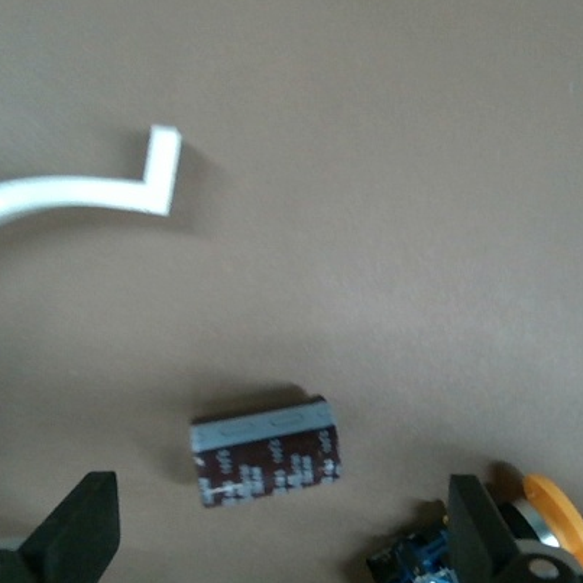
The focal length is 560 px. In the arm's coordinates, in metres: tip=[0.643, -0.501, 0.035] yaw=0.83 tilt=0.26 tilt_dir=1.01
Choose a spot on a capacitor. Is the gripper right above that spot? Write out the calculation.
Capacitor: at (266, 452)
Where the gripper would land: (273, 485)
Error right in the picture ≈ -0.002 m
Error up in the picture ≈ 0.011 m
Picture right, in the arm's axes = (cos(yaw), sin(yaw)) = (cos(0.83), sin(0.83)) = (0.675, 0.738)
Picture up, in the arm's axes = (-sin(yaw), cos(yaw)) = (-0.738, 0.675)
Move = error right × picture right + error up × picture up = -0.002 × (0.675, 0.738) + 0.011 × (-0.738, 0.675) = (-0.009, 0.006) m
New position = tip + move = (0.643, -0.501) + (-0.009, 0.006) = (0.634, -0.495) m
Length of the move = √((-0.009)² + 0.006²) = 0.011 m
Lined up (within 0.02 m)? 0.011 < 0.02, so yes
